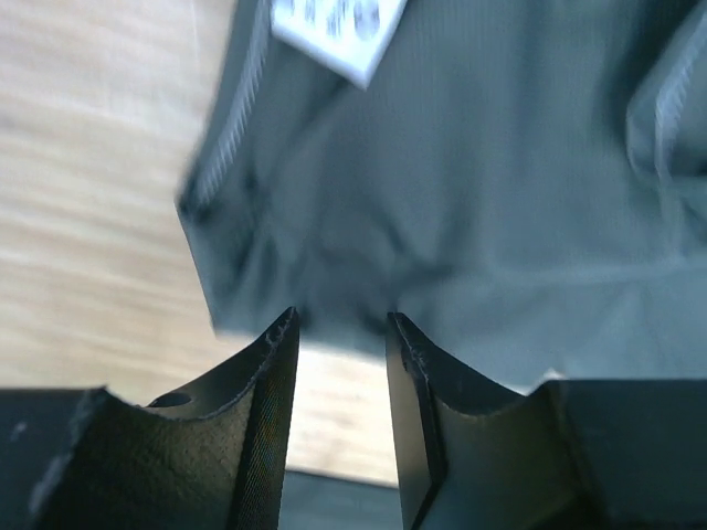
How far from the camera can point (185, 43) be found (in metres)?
0.119

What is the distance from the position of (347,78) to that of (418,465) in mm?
99

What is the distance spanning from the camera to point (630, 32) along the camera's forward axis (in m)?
0.113

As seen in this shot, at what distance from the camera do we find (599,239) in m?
0.140

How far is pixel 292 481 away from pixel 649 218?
0.209 metres

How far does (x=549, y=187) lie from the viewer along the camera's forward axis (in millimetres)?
132

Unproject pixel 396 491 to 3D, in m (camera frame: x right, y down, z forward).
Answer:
(0.023, 0.126, 0.243)

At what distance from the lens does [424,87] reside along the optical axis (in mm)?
122

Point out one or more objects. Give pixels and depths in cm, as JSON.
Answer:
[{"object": "small white neck label", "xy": [336, 29], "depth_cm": 11.2}]

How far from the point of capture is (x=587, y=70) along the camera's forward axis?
0.385 ft

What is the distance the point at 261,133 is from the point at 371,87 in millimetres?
35

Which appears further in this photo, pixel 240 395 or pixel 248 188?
pixel 248 188

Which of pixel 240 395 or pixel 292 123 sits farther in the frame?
pixel 292 123

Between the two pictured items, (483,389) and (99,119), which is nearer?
(483,389)

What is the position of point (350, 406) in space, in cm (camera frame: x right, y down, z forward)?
(-0.2, 6.5, 20.3)

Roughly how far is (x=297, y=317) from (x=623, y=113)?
0.392 feet

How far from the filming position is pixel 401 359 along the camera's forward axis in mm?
111

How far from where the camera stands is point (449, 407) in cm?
6.7
